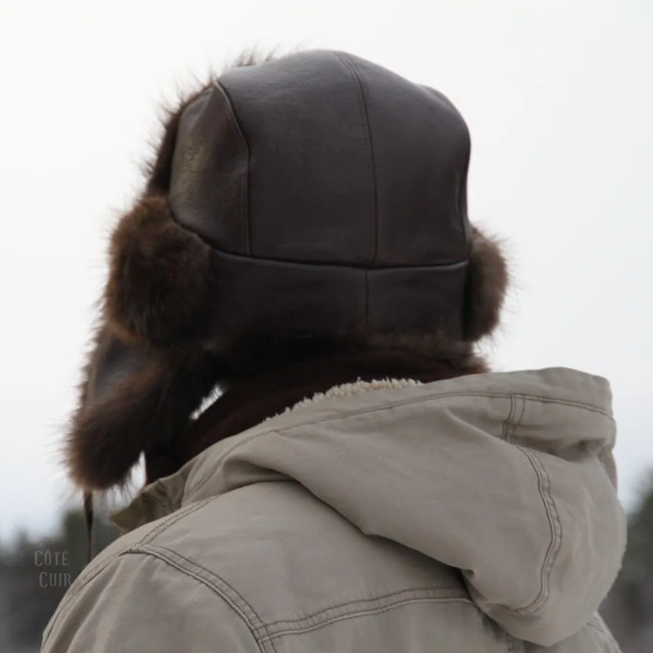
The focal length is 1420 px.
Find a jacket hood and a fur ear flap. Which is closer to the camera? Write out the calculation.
Jacket hood: pixel (451, 482), depth: about 90.1 cm
Fur ear flap: pixel (131, 407), depth: about 107.1 cm
Depths: 90.1 < 107.1
Answer: jacket hood
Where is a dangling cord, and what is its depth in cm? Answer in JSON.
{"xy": [89, 524], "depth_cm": 121.1}
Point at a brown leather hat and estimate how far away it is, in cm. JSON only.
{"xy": [284, 237], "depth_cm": 104.4}
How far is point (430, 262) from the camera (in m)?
1.102
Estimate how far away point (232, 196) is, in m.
1.050
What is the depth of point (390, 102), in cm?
108.9
